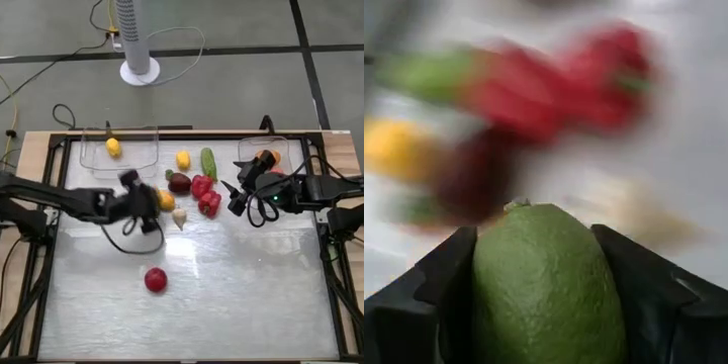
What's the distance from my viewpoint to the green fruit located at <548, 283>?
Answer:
0.074 meters
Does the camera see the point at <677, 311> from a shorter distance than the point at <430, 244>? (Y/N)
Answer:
Y
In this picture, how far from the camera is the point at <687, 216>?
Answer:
0.229 meters
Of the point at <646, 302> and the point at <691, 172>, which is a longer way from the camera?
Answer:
the point at <691, 172>
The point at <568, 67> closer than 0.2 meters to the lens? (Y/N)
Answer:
N
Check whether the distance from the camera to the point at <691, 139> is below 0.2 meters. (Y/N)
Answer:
N
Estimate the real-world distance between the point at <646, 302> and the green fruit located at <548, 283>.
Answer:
0.022 meters
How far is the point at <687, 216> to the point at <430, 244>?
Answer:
0.199 meters
